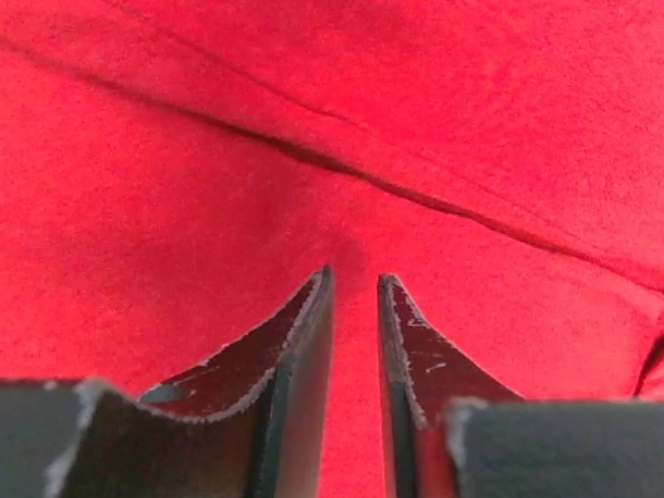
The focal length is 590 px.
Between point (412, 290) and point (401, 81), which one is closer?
point (401, 81)

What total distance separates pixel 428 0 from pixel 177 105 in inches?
2.74

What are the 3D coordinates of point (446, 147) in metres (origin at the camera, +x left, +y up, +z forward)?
(-0.034, 0.030, 0.172)

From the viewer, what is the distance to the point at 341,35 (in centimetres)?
14.5

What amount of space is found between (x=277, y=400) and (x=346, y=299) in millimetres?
112

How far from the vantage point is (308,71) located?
5.80 inches

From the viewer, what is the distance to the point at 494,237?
0.20m

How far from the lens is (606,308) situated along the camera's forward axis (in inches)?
9.12

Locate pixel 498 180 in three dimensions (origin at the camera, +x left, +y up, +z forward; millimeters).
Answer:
(-53, 22, 183)

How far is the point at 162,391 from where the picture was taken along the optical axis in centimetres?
7.8

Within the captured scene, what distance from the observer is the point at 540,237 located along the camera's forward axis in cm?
19.8

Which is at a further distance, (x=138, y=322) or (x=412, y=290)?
(x=412, y=290)

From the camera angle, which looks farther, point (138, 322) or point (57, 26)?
point (138, 322)

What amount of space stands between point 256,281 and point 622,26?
13.9 cm

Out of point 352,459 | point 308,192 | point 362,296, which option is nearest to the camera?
point 308,192

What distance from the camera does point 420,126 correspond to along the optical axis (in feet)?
0.55

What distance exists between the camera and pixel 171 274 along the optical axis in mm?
158

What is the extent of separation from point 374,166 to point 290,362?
0.292 ft

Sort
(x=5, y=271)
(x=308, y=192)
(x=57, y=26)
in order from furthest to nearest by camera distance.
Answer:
(x=308, y=192) → (x=5, y=271) → (x=57, y=26)

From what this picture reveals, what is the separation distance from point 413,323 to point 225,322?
0.256 feet

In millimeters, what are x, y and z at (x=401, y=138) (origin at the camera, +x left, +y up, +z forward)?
(-20, 32, 166)

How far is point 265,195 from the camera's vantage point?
160mm

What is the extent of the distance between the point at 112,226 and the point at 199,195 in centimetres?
2.2
